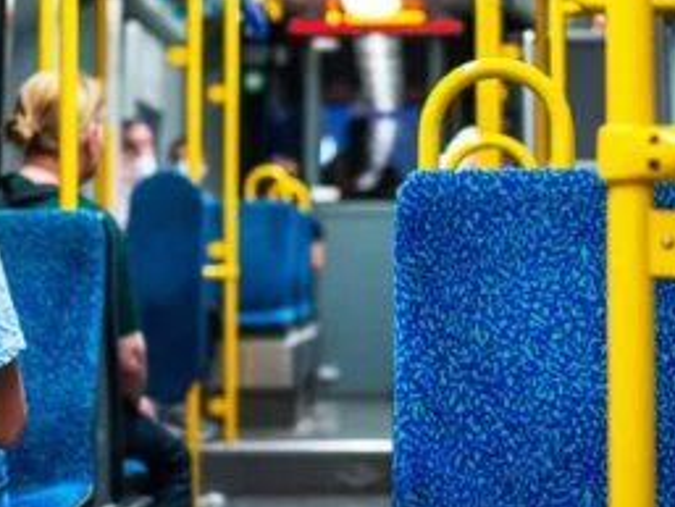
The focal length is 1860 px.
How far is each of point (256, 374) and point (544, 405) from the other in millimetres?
7223

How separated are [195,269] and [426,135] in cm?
415

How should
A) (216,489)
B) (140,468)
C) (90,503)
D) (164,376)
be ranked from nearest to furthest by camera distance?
(90,503)
(140,468)
(164,376)
(216,489)

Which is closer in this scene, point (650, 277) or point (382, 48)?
point (650, 277)

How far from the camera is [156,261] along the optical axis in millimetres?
7090

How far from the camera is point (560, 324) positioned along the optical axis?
2.29 metres

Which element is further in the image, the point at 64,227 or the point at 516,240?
the point at 64,227

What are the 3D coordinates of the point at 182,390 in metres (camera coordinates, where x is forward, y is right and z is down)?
(6.52, -0.54, 0.48)

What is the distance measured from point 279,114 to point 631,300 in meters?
14.5

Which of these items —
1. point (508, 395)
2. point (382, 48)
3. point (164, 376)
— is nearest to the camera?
point (508, 395)

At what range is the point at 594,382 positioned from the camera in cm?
228

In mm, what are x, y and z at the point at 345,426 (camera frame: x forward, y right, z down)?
(9810, 40, 912)

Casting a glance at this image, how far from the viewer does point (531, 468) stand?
89.1 inches

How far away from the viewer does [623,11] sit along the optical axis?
4.95 ft

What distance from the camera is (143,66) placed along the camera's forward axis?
13.3 m

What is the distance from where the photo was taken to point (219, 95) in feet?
28.0

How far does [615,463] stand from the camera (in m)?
1.55

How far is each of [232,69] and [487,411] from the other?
559 cm

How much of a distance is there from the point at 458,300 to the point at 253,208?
7.34 meters

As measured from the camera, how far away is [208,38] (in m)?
15.1

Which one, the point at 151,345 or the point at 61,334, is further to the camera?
the point at 151,345

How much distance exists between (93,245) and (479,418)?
1643mm

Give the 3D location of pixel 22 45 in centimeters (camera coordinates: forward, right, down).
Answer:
(863, -147, -97)
